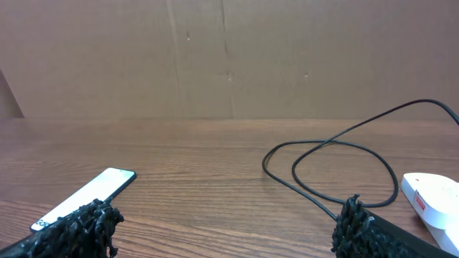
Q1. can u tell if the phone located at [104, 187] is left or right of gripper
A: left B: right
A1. A: left

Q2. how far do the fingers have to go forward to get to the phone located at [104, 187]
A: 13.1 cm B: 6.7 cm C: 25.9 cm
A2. C: 25.9 cm

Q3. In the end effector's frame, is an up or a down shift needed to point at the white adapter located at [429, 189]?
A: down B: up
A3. A: down

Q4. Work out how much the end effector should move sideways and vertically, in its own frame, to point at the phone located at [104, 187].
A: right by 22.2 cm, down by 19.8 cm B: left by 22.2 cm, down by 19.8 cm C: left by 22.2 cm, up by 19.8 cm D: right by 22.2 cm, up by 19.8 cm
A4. B: left by 22.2 cm, down by 19.8 cm

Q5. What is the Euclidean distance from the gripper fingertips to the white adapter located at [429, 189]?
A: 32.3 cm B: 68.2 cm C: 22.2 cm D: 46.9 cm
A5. A: 32.3 cm

